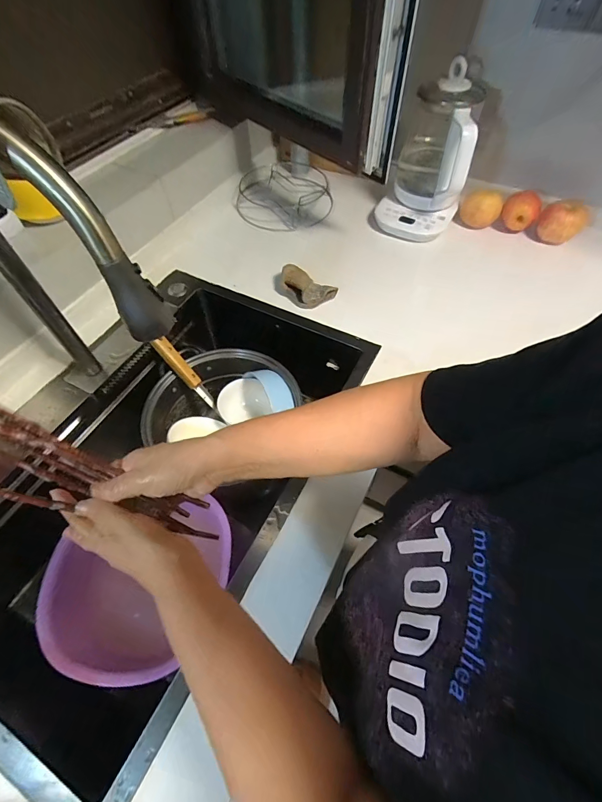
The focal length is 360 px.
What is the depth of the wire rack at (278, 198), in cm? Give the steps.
Opposite edges: (235, 200), (333, 200)
Real span ~ 23.4 cm
Apparent span = 333 - 235 = 98 px
Distance from the camera = focal length * real span / apparent span = 360 * 23.4 / 98 = 86.0 cm
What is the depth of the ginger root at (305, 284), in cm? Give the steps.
Opposite edges: (281, 271), (333, 299)
Real span ~ 11.7 cm
Apparent span = sqrt((333 - 281)**2 + (299 - 271)**2) = 59 px
Distance from the camera = focal length * real span / apparent span = 360 * 11.7 / 59 = 71.4 cm
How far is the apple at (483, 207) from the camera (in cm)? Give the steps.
Opposite edges: (458, 209), (502, 209)
Real span ~ 10.7 cm
Apparent span = 502 - 458 = 44 px
Distance from the camera = focal length * real span / apparent span = 360 * 10.7 / 44 = 87.5 cm
